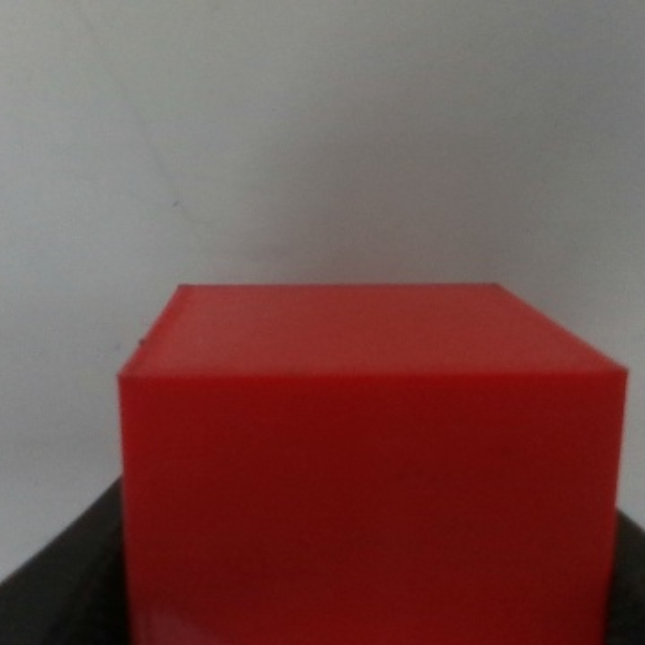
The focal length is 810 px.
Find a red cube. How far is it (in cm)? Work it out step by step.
Pixel: (369, 427)
Endpoints: (124, 464), (617, 464)
Apparent size = 617 − 124 = 493 px
True size ≈ 5.4 cm
Depth = focal length × true size / apparent size = 810 × 5.4 / 493 = 8.9 cm
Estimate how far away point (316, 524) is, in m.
0.09
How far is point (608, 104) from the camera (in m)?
0.14
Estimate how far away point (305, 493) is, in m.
0.09
